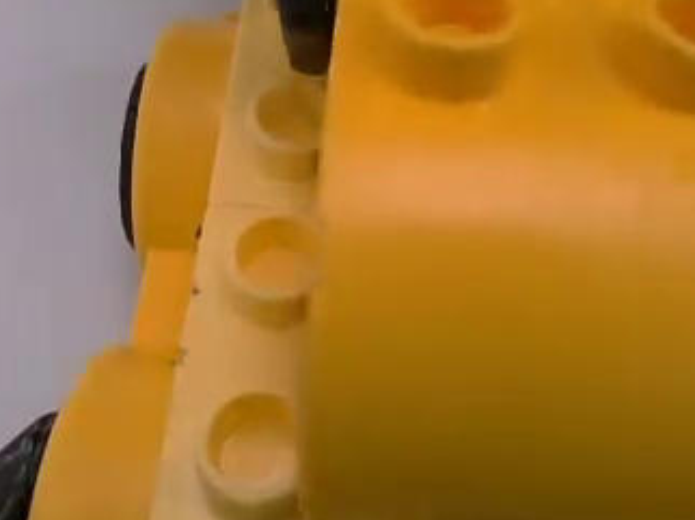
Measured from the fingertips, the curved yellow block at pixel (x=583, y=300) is 2 inches away.
